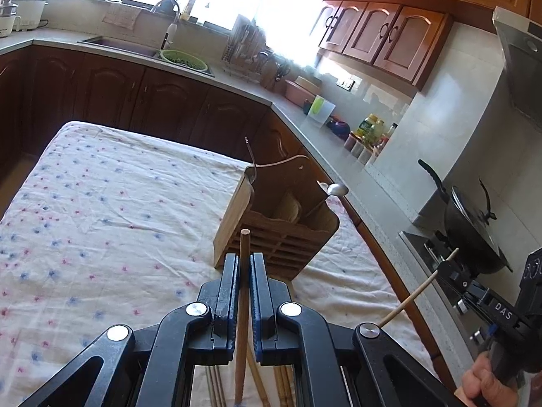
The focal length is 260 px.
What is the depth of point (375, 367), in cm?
4.6
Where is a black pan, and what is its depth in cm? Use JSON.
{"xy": [459, 220], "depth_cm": 53.6}
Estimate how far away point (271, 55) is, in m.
1.560
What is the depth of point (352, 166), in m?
1.016
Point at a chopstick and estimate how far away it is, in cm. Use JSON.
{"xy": [397, 311], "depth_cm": 20.5}
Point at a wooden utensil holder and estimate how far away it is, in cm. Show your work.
Position in the image: (289, 246)
Edge pixels: (228, 206), (338, 225)
Apparent span = √((338 − 228)² + (225 − 206)²) = 112 px
Physical span ≈ 16.3 cm
Distance from the camera = focal length × physical span ÷ apparent span = 260 × 16.3 ÷ 112 = 37.8 cm
